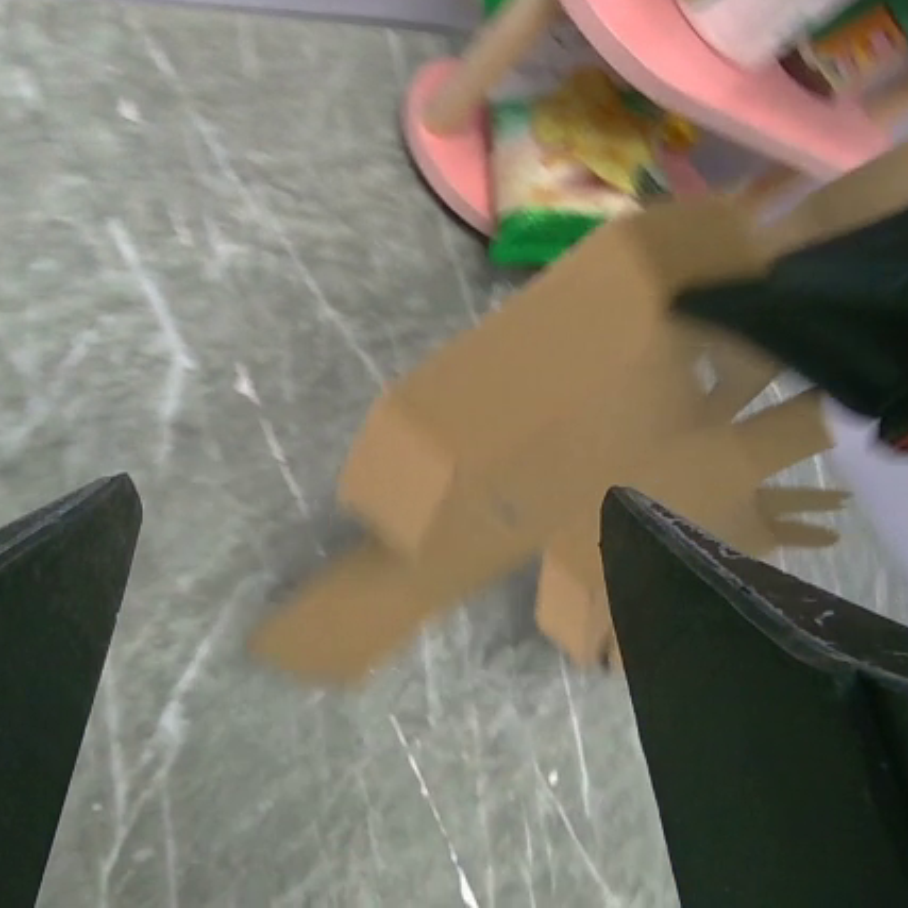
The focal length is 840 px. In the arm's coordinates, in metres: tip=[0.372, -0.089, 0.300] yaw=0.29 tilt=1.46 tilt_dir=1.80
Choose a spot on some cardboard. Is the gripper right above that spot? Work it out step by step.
Cardboard: pixel (488, 456)
Where the gripper would land: (51, 738)
Gap right in the picture: about 0.116 m
Gap up in the picture: about 0.097 m
Picture right, in the arm's axes = (cos(yaw), sin(yaw)) = (cos(0.29), sin(0.29)) = (0.958, 0.286)
Picture up, in the arm's axes = (-sin(yaw), cos(yaw)) = (-0.286, 0.958)
Move = gap right * picture right + gap up * picture up = 0.116 * (0.958, 0.286) + 0.097 * (-0.286, 0.958) = (0.083, 0.126) m
Target = tip + move = (0.372, -0.089) + (0.083, 0.126) = (0.455, 0.037) m
Distance to move = sqrt(0.083^2 + 0.126^2) = 0.151 m
Lined up (within 0.02 m)? 0.151 >= 0.02, so no
